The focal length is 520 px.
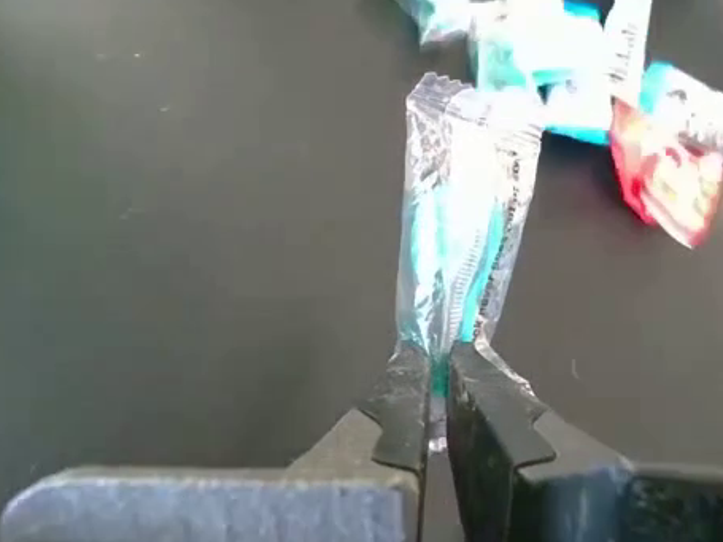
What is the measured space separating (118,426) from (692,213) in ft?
0.861

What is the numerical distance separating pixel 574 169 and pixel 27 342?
23.8 cm

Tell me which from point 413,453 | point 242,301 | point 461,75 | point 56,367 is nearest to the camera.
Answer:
point 413,453

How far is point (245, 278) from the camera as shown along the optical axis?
0.185 metres

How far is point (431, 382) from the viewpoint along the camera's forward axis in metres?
0.087

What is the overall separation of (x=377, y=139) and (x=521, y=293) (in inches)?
3.59

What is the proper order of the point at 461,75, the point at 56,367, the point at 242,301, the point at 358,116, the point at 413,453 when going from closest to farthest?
the point at 413,453, the point at 56,367, the point at 242,301, the point at 358,116, the point at 461,75

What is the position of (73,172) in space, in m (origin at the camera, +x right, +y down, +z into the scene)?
(-0.096, -0.033, 0.177)

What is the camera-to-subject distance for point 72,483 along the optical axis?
35 millimetres

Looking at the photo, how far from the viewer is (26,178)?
171mm

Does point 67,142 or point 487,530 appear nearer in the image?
point 487,530

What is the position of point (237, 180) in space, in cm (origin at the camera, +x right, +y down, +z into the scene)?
(-4.6, -3.4, 19.4)

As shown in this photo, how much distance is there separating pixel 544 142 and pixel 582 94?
0.030 m

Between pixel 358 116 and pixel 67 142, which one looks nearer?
pixel 67 142

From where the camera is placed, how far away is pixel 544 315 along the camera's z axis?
22.3 centimetres

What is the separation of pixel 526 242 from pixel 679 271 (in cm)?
9.6

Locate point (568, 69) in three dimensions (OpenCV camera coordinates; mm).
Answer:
(103, -100, 251)

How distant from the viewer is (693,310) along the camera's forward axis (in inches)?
10.00

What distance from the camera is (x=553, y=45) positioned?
252 mm

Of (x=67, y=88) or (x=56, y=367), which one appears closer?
(x=56, y=367)

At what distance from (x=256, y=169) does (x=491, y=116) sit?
0.099m

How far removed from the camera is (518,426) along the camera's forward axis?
0.221 ft

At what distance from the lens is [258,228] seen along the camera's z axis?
0.192m
